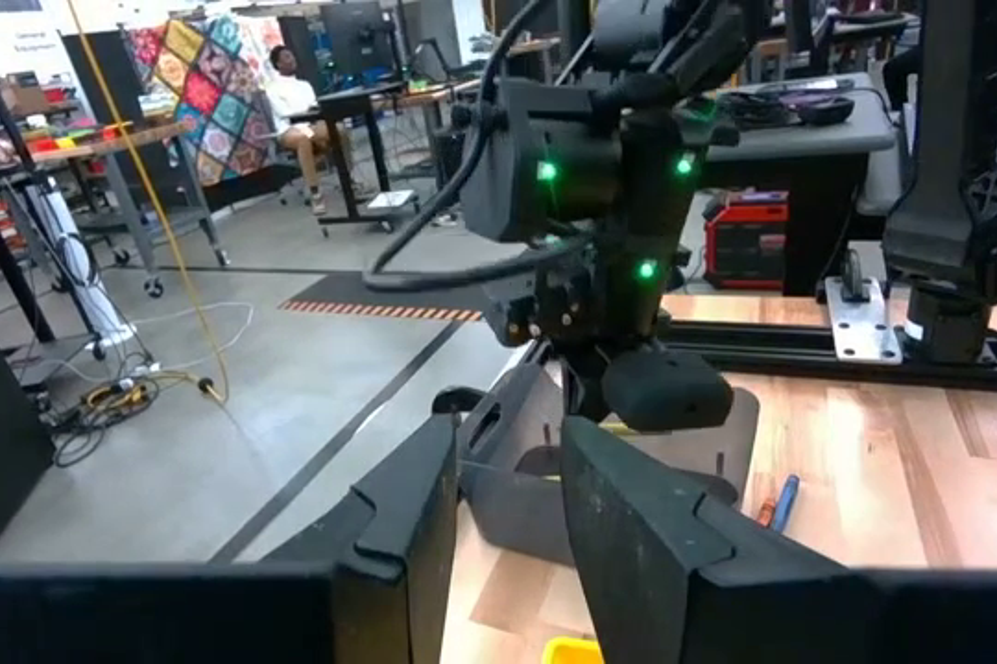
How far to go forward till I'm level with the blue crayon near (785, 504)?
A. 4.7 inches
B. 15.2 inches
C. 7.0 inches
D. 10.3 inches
D. 10.3 inches
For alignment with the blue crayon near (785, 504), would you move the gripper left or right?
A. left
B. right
B. right
